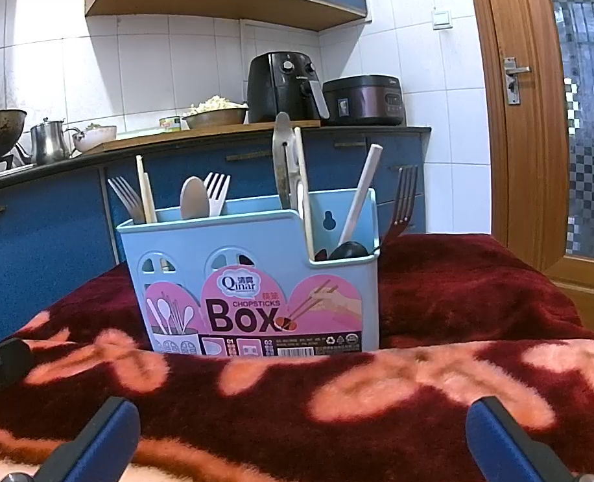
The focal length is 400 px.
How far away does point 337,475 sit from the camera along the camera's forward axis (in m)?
0.16

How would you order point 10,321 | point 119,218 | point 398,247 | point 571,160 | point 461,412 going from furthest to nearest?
point 571,160
point 119,218
point 10,321
point 398,247
point 461,412

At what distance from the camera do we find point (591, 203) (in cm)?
112.0

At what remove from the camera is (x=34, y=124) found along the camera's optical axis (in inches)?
38.95

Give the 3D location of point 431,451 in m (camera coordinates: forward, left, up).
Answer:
(0.165, -0.066, -0.100)

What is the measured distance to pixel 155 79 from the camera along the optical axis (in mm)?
1262

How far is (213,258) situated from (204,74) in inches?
52.30

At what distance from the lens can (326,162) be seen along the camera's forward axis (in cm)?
115.3

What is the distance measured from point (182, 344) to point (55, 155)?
3.139 feet

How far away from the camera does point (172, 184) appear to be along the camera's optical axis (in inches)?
32.30

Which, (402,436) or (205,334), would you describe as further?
(205,334)

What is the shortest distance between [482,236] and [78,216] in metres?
0.70

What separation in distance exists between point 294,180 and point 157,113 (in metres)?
1.16

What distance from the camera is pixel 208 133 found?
83.6 cm

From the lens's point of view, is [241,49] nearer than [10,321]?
No

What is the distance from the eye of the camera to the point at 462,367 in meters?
0.23

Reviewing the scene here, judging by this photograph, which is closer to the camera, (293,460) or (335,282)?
(293,460)

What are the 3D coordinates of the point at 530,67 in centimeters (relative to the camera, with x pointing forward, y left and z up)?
(115.9, -82.6, 65.0)

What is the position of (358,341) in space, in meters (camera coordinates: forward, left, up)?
(0.276, -0.044, -0.072)

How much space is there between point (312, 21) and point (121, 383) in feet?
5.67

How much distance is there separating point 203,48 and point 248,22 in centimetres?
26.2

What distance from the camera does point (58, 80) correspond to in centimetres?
102.1

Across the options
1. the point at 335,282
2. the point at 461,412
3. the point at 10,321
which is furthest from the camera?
the point at 10,321
